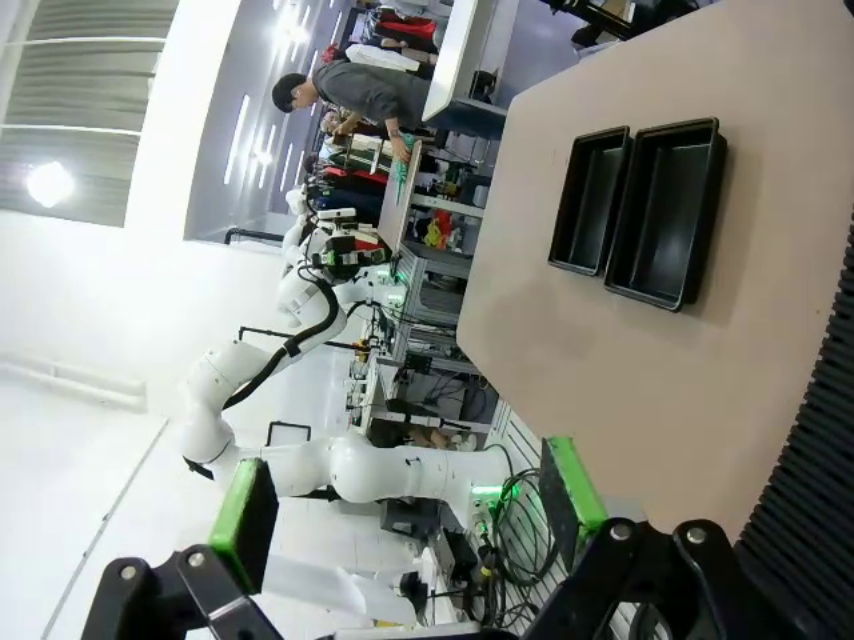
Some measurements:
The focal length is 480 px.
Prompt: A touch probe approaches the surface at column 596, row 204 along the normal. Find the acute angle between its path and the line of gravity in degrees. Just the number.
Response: 1

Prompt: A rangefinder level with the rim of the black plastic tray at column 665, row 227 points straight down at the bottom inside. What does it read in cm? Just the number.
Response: 2.9

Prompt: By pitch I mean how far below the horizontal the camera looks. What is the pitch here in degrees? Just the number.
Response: 13

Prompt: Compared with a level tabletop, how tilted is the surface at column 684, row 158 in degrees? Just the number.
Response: 0

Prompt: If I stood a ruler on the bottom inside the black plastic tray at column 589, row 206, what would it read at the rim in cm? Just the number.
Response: 3.0

